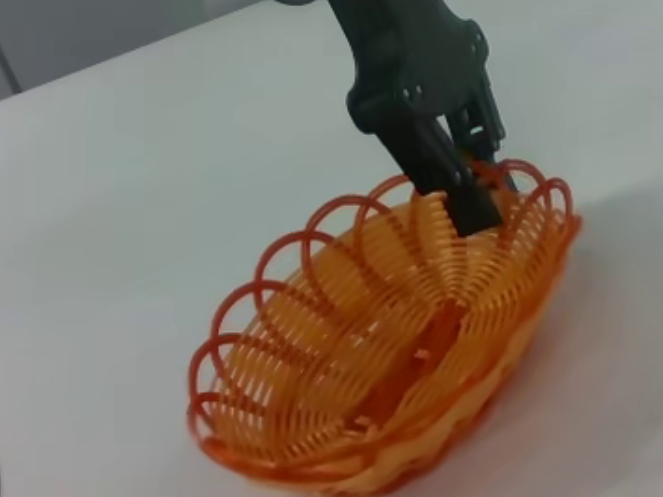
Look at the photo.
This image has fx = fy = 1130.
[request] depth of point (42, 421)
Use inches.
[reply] 19.4 in
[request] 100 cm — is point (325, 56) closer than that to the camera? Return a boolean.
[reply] true
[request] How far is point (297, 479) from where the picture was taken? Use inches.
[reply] 15.0 in
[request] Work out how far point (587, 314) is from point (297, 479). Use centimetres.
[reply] 13.4 cm
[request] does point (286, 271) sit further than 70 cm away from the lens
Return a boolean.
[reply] false
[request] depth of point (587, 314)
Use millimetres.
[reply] 439 mm
